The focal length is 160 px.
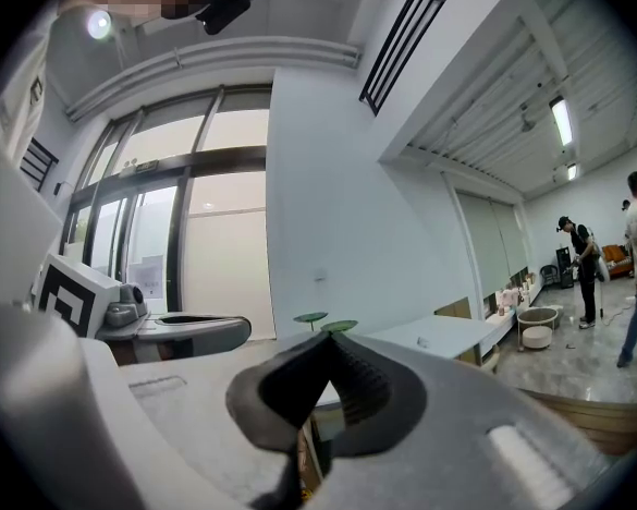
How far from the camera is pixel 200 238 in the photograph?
142.5 cm

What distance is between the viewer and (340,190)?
142.3cm

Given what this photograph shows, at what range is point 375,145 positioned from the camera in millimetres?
1572

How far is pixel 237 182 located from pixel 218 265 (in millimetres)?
908

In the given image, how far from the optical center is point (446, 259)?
152.3 centimetres

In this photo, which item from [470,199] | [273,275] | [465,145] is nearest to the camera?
[273,275]

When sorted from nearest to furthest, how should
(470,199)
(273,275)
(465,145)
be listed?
(273,275) < (465,145) < (470,199)

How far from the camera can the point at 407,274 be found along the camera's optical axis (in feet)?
4.518

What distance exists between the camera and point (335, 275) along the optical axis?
1.254 metres

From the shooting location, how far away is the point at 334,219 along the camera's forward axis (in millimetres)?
1350

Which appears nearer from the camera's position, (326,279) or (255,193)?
(326,279)

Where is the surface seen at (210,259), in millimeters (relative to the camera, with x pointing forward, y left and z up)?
(1400, 1011, -49)

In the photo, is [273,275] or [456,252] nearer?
[273,275]

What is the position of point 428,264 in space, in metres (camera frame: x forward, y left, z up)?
(1.449, -1.101, -0.097)

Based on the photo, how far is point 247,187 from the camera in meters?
1.622

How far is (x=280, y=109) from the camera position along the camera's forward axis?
1538 mm

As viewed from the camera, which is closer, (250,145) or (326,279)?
(326,279)

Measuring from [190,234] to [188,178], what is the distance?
64.7 cm

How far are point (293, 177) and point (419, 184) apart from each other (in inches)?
58.11

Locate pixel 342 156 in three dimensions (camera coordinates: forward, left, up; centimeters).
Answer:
(152.1, -23.7, 101.4)

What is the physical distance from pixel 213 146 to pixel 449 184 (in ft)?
10.210

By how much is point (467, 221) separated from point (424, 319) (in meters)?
2.102

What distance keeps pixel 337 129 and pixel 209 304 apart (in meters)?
2.260
